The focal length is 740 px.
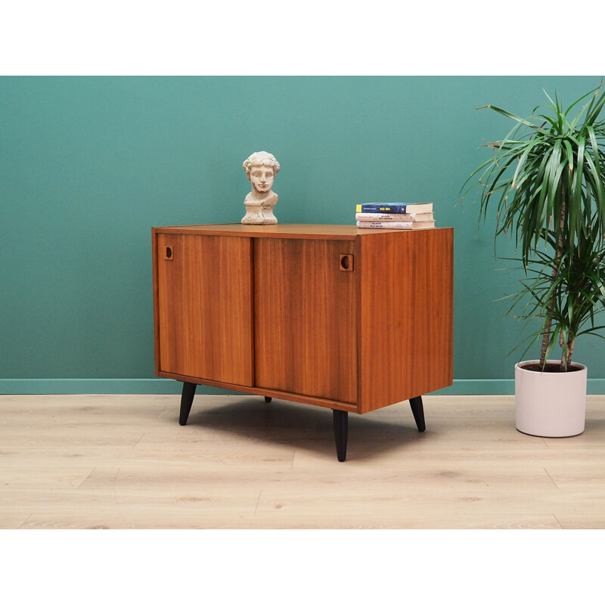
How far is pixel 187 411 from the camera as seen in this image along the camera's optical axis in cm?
327

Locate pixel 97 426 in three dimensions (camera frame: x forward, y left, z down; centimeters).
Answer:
(324, 90, 55)

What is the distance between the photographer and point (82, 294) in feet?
12.3

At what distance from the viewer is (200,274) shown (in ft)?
10.3

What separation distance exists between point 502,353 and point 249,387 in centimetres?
137

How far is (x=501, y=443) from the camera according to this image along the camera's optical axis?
2.99m

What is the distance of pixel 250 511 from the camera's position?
92.4 inches

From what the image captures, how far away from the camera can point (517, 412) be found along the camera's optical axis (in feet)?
10.4

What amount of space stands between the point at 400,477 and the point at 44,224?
223cm

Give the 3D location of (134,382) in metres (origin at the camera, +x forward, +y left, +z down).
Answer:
(3.77, 0.86, 0.41)

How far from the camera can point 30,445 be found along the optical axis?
9.89 feet

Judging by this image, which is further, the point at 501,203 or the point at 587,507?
the point at 501,203

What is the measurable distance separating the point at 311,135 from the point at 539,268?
1.28 meters

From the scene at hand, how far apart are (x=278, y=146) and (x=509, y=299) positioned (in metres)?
1.36

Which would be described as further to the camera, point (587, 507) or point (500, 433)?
point (500, 433)

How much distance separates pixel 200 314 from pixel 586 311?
1621 millimetres

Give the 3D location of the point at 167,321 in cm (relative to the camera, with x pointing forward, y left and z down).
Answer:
(329, 60, 8)

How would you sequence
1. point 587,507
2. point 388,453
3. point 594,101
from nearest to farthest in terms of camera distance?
point 587,507 < point 388,453 < point 594,101

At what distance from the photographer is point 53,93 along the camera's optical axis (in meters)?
3.66

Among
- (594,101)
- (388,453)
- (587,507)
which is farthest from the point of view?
(594,101)

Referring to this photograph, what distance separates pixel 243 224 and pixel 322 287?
79 centimetres

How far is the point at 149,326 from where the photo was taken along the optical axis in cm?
376

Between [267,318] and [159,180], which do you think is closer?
[267,318]
